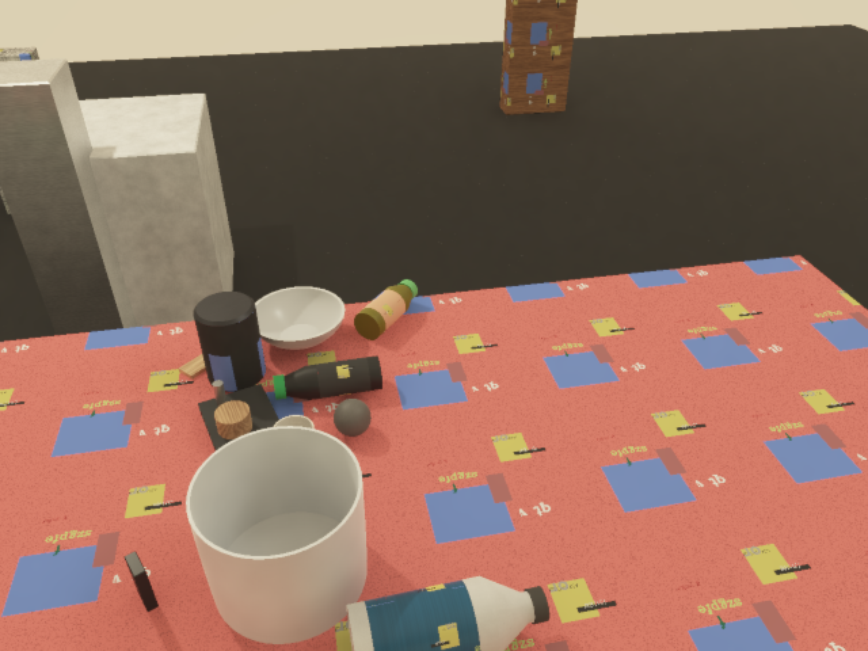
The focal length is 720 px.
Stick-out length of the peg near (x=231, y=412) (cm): 2.5
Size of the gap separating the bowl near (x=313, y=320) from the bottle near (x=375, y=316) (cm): 1.5
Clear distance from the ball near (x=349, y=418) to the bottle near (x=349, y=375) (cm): 3.2
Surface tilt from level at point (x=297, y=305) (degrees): 47
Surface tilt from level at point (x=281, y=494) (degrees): 89
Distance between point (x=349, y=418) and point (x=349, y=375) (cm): 7.8
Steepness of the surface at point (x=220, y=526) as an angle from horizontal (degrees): 89
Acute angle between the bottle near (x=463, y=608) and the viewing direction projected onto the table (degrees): 76
